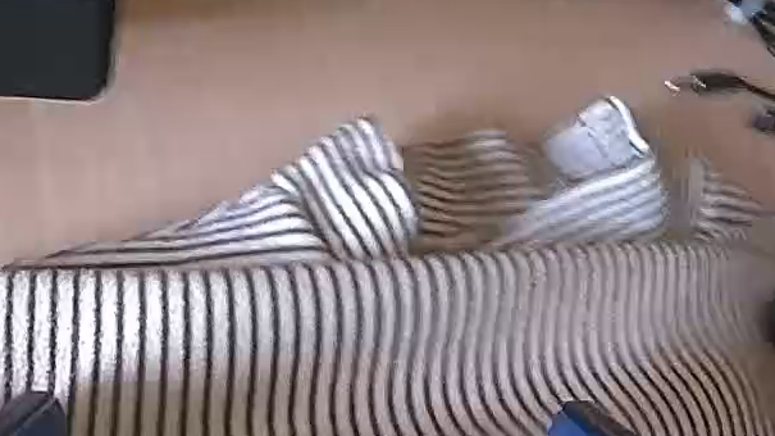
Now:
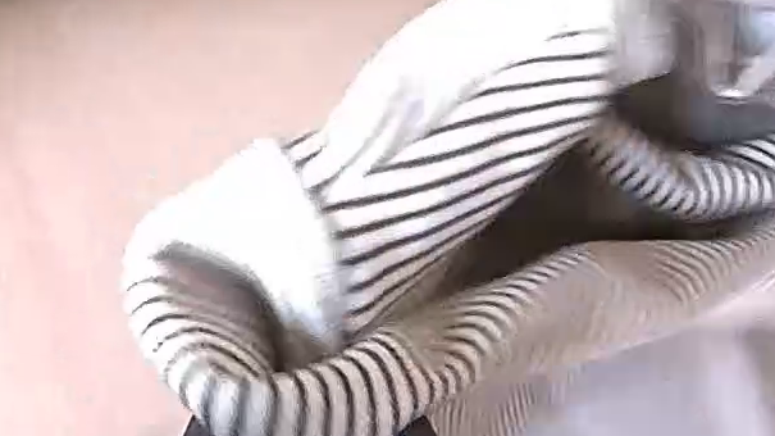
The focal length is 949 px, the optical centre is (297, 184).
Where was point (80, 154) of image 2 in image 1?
out of view
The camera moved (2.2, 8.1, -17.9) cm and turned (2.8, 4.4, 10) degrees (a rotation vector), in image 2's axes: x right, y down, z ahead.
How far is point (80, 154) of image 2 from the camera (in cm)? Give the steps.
Same point in image 1: out of view, so can't triangulate
Depth ~ 34.7 cm
